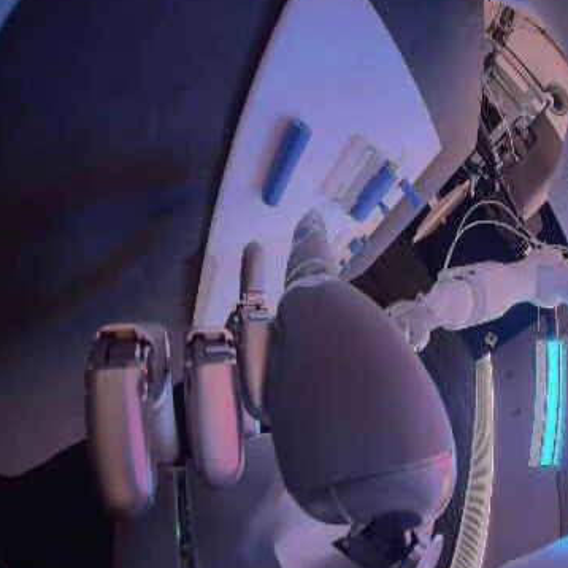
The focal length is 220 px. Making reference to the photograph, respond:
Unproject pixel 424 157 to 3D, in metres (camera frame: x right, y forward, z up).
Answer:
(0.231, 0.288, 0.174)

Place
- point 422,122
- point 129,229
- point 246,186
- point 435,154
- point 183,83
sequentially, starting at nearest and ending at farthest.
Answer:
1. point 183,83
2. point 129,229
3. point 246,186
4. point 422,122
5. point 435,154

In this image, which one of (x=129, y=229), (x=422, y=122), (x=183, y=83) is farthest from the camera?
(x=422, y=122)

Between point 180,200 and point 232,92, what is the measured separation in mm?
58

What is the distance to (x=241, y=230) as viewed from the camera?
0.17 m

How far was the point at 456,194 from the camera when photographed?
1.27 m

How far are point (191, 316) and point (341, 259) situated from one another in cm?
29.4

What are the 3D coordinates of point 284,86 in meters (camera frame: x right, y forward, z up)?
(-0.001, 0.099, 0.087)

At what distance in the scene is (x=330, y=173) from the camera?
0.613 feet

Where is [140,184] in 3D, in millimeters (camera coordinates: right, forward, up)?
(-75, 93, 42)

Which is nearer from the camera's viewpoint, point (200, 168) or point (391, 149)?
point (200, 168)

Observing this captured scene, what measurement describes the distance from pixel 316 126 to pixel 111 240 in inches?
5.63

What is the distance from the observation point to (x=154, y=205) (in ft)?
0.35

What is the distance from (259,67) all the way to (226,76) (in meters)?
0.02

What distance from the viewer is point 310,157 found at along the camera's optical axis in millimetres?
155

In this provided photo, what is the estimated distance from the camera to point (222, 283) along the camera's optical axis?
0.21 metres

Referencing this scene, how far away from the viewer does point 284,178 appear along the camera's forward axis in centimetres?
13.0

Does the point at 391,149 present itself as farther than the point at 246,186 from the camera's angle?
Yes

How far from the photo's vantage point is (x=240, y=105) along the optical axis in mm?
97

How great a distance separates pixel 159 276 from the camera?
0.492ft

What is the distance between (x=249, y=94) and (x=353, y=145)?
0.11m

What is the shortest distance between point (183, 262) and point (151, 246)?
33 millimetres
